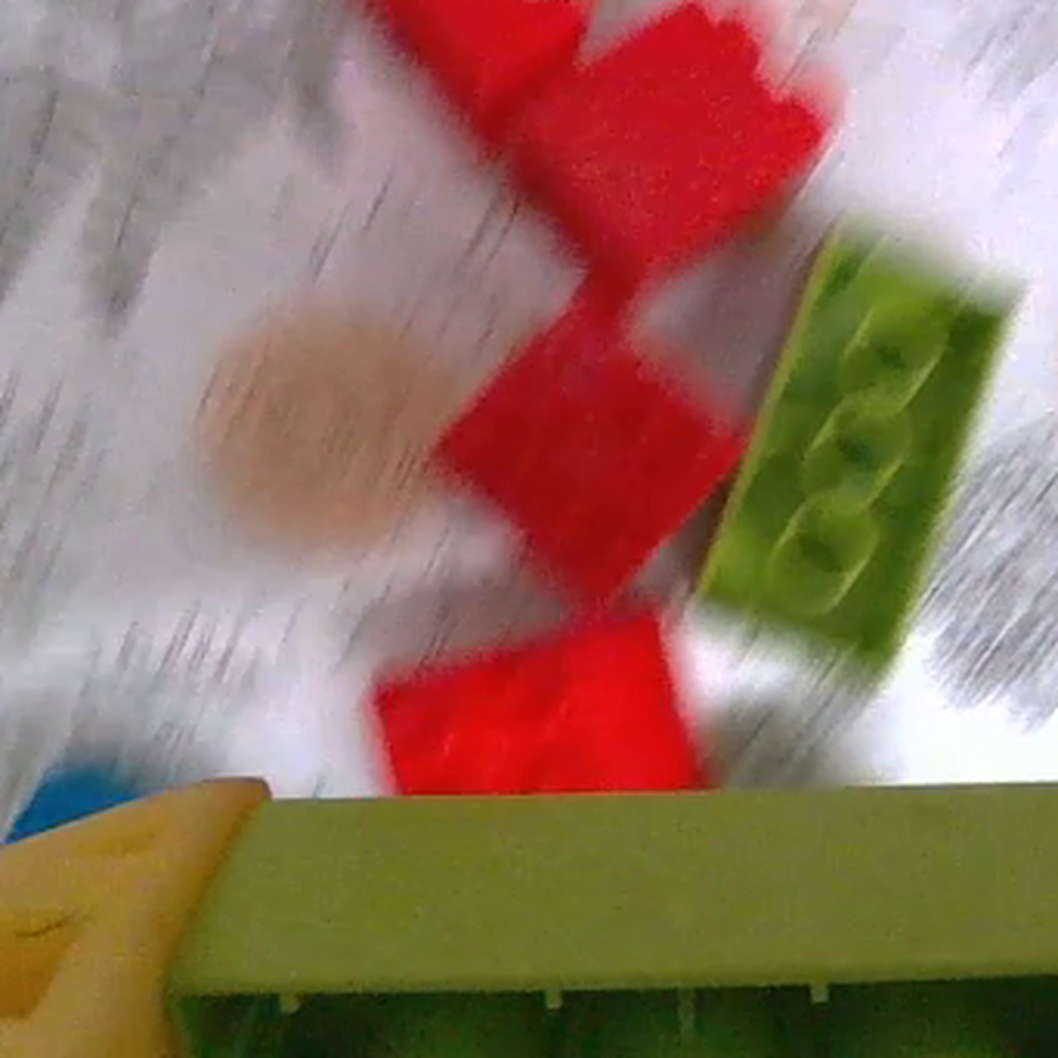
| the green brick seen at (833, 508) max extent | 2.4in |
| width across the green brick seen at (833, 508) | 1.2in |
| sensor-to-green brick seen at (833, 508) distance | 7.2in |
